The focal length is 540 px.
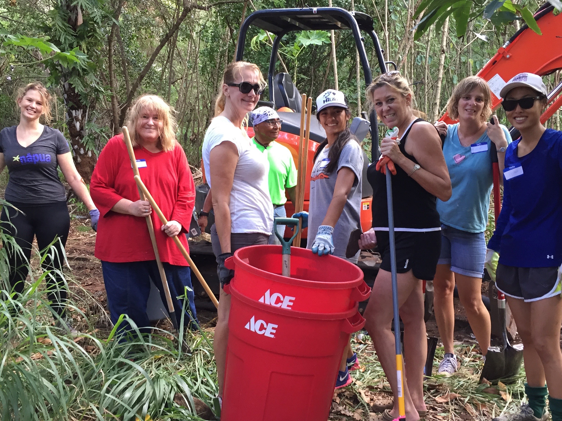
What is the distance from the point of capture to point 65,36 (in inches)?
282

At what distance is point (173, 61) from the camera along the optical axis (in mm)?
11841

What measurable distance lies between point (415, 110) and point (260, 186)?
0.91 m

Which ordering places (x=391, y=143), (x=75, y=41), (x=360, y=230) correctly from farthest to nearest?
(x=75, y=41)
(x=360, y=230)
(x=391, y=143)

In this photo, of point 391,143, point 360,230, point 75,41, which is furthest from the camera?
point 75,41

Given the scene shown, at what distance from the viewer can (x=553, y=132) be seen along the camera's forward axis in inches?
97.8

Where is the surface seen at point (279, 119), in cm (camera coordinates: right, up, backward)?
(-1, 63, -376)

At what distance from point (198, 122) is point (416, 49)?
14.9ft

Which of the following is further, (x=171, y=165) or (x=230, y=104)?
(x=171, y=165)

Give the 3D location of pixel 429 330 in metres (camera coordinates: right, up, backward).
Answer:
(1.24, -1.00, -4.50)

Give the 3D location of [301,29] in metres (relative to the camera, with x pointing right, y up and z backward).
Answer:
(0.18, 1.56, -4.70)

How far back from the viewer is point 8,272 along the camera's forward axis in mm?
3051

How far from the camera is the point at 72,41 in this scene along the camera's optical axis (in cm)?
728

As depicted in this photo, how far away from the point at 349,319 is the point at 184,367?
125 centimetres

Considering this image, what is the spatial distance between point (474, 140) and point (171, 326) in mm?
2554

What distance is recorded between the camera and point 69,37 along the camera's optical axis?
7.22 meters

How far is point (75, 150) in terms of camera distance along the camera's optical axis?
26.0 feet

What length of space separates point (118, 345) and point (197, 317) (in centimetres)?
161

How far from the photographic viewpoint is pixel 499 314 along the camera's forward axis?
11.1 feet

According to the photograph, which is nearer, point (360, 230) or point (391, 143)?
point (391, 143)

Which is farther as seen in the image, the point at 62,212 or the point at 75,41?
the point at 75,41

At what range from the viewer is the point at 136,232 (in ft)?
11.0

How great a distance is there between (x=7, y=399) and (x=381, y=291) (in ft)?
5.64
